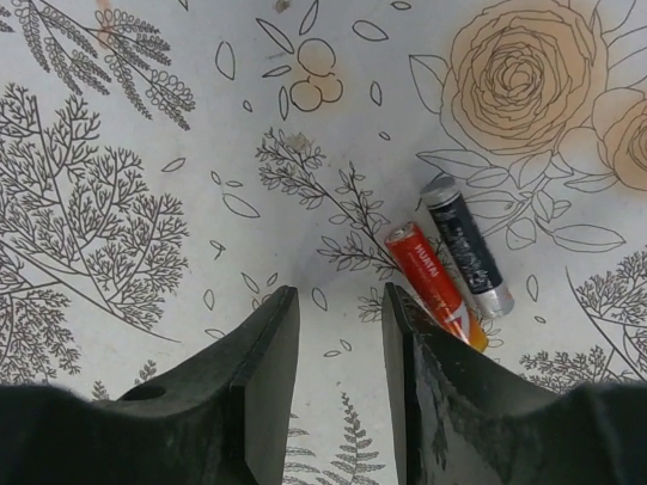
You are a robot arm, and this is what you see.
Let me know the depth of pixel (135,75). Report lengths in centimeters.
13.3

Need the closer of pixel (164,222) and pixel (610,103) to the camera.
pixel (610,103)

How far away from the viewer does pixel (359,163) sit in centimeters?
13.8

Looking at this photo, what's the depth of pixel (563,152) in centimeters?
13.3

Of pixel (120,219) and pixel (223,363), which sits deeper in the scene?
pixel (120,219)

